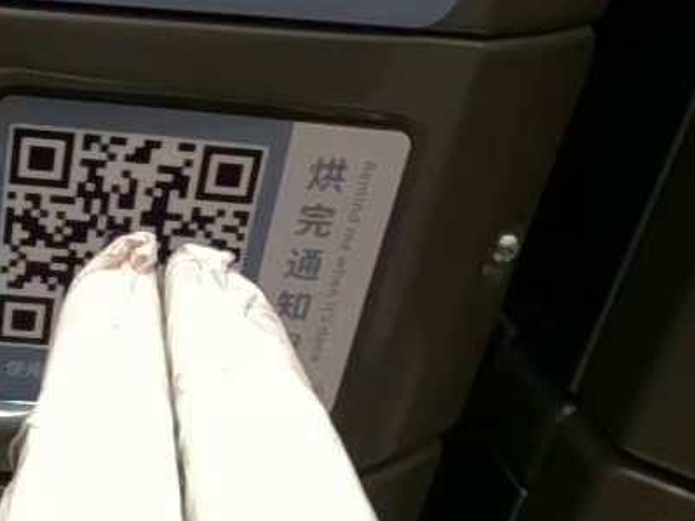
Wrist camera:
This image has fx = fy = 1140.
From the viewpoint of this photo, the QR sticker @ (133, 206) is 27.7 centimetres away.
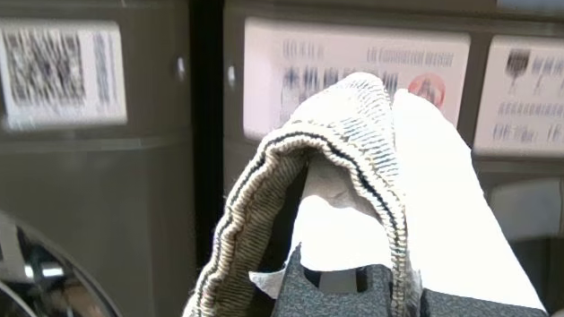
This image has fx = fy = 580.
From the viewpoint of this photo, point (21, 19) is 49.0 centimetres away.
